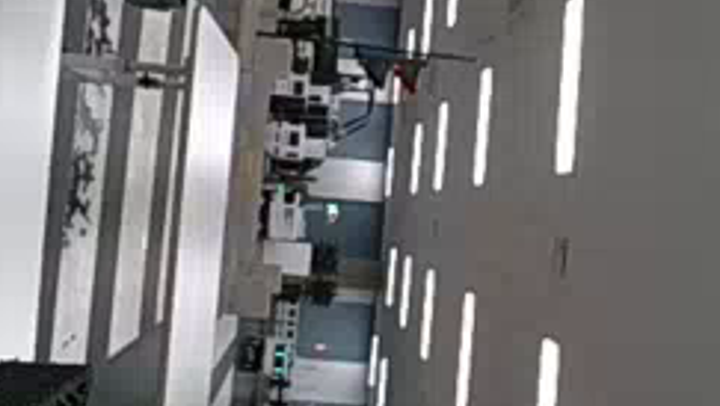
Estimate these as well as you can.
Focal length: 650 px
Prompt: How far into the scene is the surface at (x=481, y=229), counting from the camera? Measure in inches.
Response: 266.8 in

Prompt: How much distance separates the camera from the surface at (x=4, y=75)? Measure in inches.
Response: 20.8 in

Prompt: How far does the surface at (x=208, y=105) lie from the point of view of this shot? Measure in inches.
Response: 57.6 in

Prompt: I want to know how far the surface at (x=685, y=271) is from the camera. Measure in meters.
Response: 3.000 m

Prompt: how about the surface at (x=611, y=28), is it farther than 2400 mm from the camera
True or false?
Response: True

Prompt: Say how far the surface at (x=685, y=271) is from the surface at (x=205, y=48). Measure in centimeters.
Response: 252.8 cm

